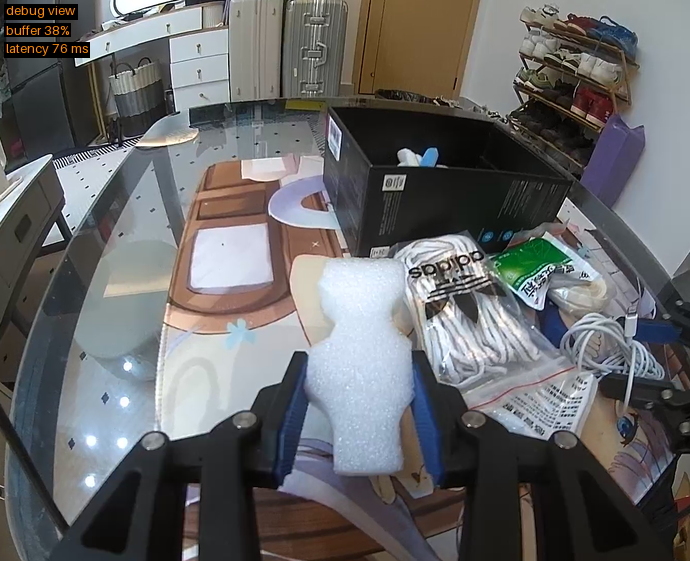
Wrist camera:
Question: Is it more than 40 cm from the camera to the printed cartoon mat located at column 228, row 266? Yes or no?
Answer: No

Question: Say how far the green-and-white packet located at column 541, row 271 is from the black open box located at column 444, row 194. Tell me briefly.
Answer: Around 8.9 cm.

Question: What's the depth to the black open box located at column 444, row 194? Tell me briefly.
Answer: Close to 17.8 cm.

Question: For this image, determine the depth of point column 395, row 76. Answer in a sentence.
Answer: It's roughly 203.6 cm from the lens.

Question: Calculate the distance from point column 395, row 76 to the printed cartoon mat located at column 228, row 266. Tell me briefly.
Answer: Straight line: 245.7 cm.

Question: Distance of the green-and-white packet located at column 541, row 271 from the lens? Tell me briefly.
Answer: 18.7 cm, roughly.

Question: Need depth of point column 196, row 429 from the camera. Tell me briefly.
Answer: 12.7 cm from the camera.

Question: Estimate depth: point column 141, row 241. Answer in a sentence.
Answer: It's roughly 21.7 cm from the lens.

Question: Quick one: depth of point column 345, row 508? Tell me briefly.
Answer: About 11.0 cm from the camera.

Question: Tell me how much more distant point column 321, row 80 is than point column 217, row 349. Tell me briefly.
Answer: 139.1 cm more distance.

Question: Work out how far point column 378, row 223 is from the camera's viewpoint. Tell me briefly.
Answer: 18.5 cm or so.

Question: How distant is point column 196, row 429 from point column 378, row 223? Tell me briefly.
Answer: 15.1 cm

